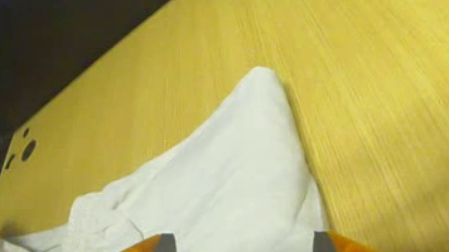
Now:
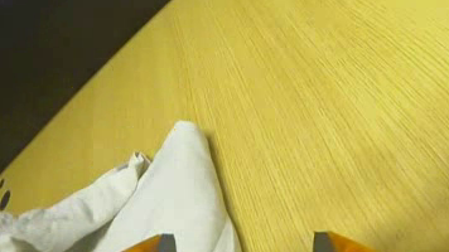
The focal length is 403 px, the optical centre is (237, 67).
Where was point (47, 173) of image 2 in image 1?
[79, 123]
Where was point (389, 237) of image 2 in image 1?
out of view
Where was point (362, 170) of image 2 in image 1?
out of view
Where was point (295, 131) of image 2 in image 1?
[387, 88]
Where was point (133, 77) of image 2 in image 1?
[188, 28]
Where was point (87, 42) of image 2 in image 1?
out of view
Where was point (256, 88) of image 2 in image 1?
[340, 43]
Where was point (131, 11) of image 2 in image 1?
out of view
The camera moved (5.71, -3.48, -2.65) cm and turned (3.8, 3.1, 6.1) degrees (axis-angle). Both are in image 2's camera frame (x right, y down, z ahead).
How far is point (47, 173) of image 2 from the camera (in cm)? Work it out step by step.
Same point in image 1: (79, 123)
Lens distortion: too large to triangulate
Depth by eye ≈ 67.0 cm
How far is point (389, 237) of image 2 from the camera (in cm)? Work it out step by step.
Same point in image 1: out of view, so can't triangulate
Depth by eye ≈ 22.6 cm
